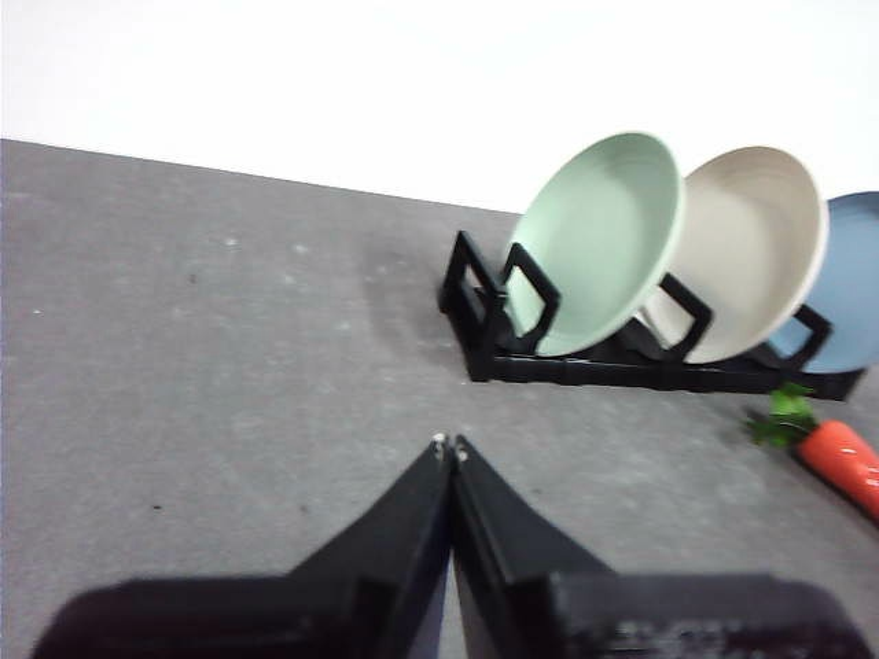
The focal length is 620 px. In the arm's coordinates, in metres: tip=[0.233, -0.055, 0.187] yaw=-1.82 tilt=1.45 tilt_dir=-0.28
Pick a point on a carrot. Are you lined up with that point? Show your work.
Carrot: pixel (846, 461)
Where the gripper would land if lowered vertically: below the image
Error right in the image ≈ 0.338 m
Error up in the image ≈ 0.261 m
Image right, in the arm's axes = (cos(yaw), sin(yaw)) = (cos(-1.82), sin(-1.82)) = (-0.247, -0.969)
Image up, in the arm's axes = (-sin(yaw), cos(yaw)) = (0.969, -0.247)
Move = error right × image right + error up × image up = 0.338 × (-0.247, -0.969) + 0.261 × (0.969, -0.247) = (0.169, -0.392) m
New position = tip + move = (0.233, -0.055) + (0.169, -0.392) = (0.402, -0.447) m
Distance to move = √(0.169² + (-0.392)²) = 0.427 m
Lined up (within 0.02 m)? 0.427 ≥ 0.02, so no
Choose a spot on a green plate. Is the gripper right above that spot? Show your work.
Green plate: pixel (598, 240)
Where the gripper would land if lowered vertically: below the image
Error right in the image ≈ 0.147 m
Error up in the image ≈ 0.406 m
Image right, in the arm's axes = (cos(yaw), sin(yaw)) = (cos(-1.82), sin(-1.82)) = (-0.247, -0.969)
Image up, in the arm's axes = (-sin(yaw), cos(yaw)) = (0.969, -0.247)
Move = error right × image right + error up × image up = 0.147 × (-0.247, -0.969) + 0.406 × (0.969, -0.247) = (0.357, -0.243) m
New position = tip + move = (0.233, -0.055) + (0.357, -0.243) = (0.590, -0.298) m
Distance to move = √(0.357² + (-0.243)²) = 0.432 m
Lined up (within 0.02 m)? 0.432 ≥ 0.02, so no
